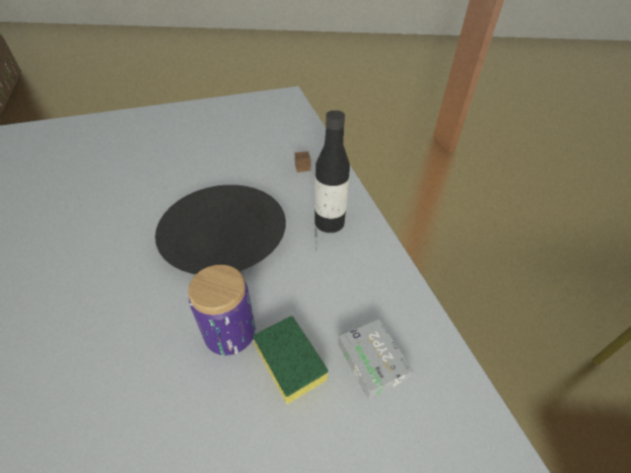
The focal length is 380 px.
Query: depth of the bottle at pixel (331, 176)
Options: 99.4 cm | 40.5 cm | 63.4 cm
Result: 63.4 cm
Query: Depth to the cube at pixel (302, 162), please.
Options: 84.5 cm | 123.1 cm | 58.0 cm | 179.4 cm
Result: 84.5 cm
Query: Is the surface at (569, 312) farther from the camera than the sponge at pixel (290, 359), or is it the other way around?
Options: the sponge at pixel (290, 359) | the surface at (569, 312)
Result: the surface at (569, 312)
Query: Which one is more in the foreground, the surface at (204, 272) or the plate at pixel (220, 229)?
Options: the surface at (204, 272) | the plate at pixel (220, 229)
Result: the surface at (204, 272)
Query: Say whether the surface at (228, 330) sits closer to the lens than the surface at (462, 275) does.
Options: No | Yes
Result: Yes
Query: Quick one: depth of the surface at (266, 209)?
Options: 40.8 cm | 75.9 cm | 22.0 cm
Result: 75.9 cm
